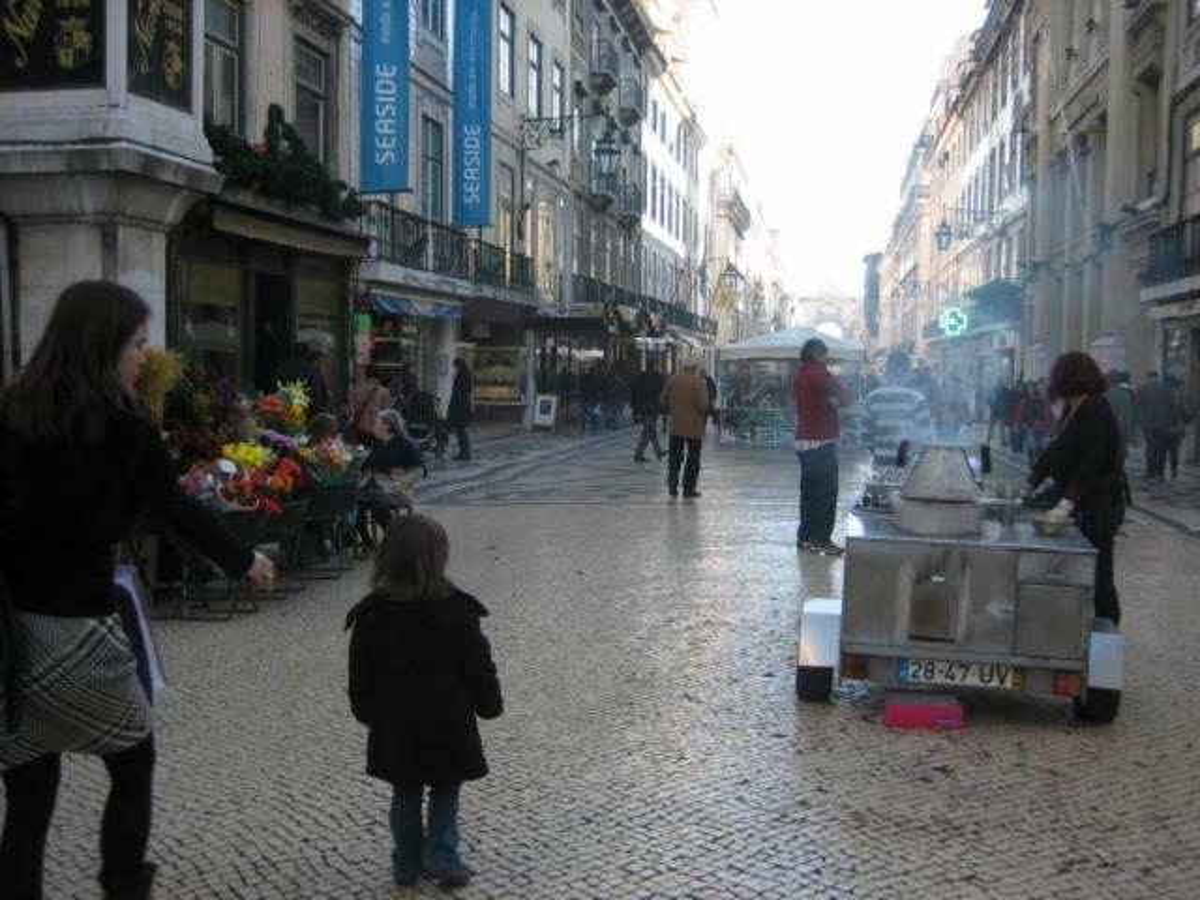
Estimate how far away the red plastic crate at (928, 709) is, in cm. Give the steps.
Edges: (881, 712), (964, 712)
Actual span ≈ 36.5 cm
Apparent span = 964 - 881 = 83 px
Focal length ≈ 1270 px
Distance = focal length * actual span / apparent span = 1270 * 36.5 / 83 = 558.5 cm
